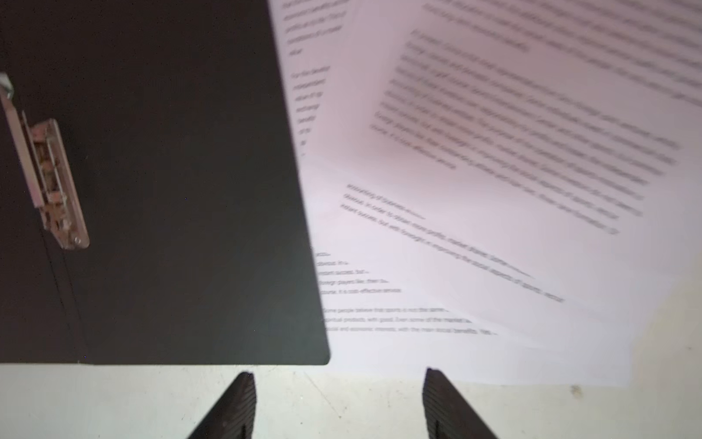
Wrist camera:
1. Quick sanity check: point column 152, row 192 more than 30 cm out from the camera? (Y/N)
N
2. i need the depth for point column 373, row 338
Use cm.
20.2 cm
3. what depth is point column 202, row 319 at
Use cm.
23.0 cm
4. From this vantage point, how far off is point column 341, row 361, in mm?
210 mm
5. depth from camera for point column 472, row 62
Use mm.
163 mm
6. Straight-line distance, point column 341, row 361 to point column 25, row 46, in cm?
34.4 cm
